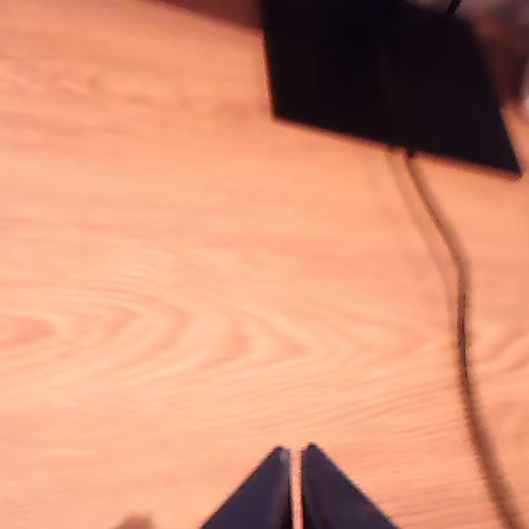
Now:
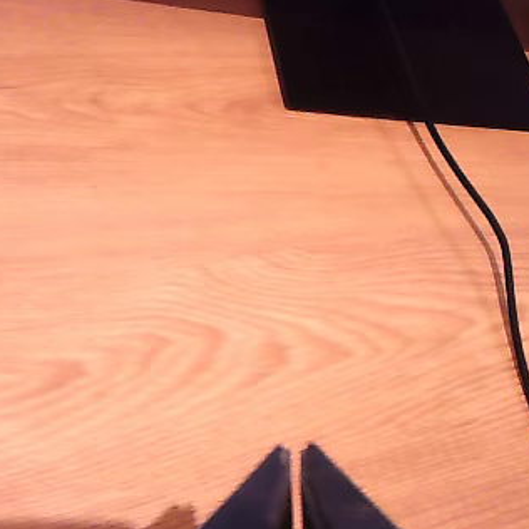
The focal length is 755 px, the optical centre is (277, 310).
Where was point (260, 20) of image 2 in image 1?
[258, 35]
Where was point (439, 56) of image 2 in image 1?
[422, 95]
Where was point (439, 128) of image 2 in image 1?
[414, 160]
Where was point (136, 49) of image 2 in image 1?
[137, 43]
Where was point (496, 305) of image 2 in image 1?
[449, 327]
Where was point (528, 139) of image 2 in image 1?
[493, 184]
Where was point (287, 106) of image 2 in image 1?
[274, 117]
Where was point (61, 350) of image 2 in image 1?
[31, 309]
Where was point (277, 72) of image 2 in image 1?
[269, 85]
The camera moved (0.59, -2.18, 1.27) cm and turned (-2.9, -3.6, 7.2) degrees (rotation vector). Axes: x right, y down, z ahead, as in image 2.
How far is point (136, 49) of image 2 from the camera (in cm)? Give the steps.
Match in image 1: (137, 43)
Lens distortion: small
With the camera's turn undone = (137, 43) rotated by (2.9, 3.6, -7.2) degrees = (148, 20)
Parallax in y = 20 - 49 = -29 px
Pixels from centre = 20 - 310 = -290 px
Depth = (focal length * move down - pixels from centre * move ahead) / parallax = (755 * (-2.18) - (-290) * 1.27) / (-29) = (-1645.9 - (-368.3)) / (-29) = -1277.6 / (-29) = 44.1 cm
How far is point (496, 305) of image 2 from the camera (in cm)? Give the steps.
Match in image 1: (449, 327)
Lens distortion: small
With the camera's turn undone = (449, 327) rotated by (2.9, 3.6, -7.2) degrees = (498, 264)
Parallax in y = 264 - 305 = -41 px
Pixels from centre = 264 - 310 = -46 px
Depth = (focal length * move down - pixels from centre * move ahead) / parallax = (755 * (-2.18) - (-46) * 1.27) / (-41) = (-1645.9 - (-58.42)) / (-41) = -1587.48 / (-41) = 38.7 cm
